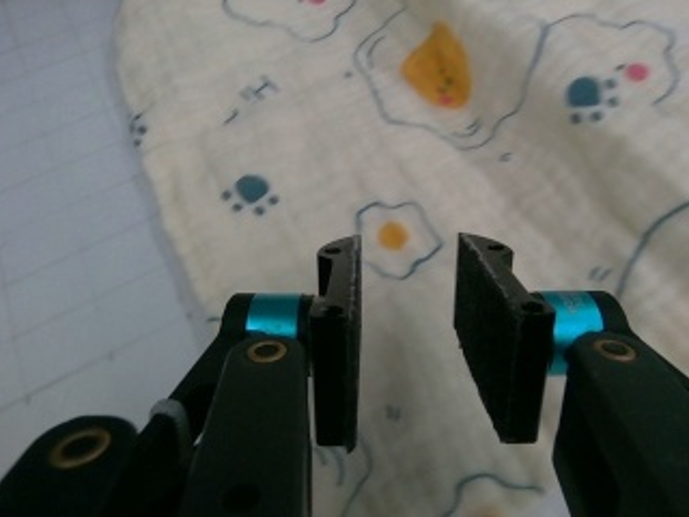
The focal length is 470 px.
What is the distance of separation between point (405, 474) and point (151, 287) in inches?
3.57

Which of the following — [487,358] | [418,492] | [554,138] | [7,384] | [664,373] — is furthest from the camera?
[554,138]

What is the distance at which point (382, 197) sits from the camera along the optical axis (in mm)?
154

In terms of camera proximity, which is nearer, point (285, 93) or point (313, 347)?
point (313, 347)

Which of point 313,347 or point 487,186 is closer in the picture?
point 313,347

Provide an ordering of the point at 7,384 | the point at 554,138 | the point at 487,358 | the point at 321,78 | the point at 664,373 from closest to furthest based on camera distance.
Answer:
the point at 664,373 < the point at 487,358 < the point at 7,384 < the point at 554,138 < the point at 321,78

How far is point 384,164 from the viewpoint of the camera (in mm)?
160

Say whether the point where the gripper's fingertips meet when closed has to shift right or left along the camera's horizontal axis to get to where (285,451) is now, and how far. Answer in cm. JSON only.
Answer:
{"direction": "left", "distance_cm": 1.9}

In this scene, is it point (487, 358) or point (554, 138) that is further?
point (554, 138)

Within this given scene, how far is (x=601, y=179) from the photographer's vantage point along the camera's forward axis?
0.493 ft

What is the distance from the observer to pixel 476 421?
0.389 feet

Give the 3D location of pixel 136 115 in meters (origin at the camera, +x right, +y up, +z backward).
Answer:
(-0.079, 0.054, -0.180)

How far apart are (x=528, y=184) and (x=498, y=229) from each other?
21 millimetres

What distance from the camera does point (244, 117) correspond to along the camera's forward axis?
17.5 cm

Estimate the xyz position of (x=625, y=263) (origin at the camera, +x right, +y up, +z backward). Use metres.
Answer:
(0.084, -0.002, -0.136)

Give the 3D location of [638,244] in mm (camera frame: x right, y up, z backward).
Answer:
(90, 4, -139)

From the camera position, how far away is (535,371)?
0.231 feet

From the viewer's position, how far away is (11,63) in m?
0.200

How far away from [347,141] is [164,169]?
0.213ft

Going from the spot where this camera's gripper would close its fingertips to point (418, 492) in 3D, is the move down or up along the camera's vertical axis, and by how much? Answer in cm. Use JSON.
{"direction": "down", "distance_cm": 5.0}

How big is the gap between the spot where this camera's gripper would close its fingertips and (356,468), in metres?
0.047

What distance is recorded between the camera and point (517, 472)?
0.112 meters

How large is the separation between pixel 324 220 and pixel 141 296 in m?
0.060

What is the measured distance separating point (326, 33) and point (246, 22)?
0.036 m

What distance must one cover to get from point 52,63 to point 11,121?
0.108 feet

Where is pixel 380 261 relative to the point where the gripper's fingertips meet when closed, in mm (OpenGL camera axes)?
(-2, 5, -30)

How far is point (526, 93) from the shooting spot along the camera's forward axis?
171 mm
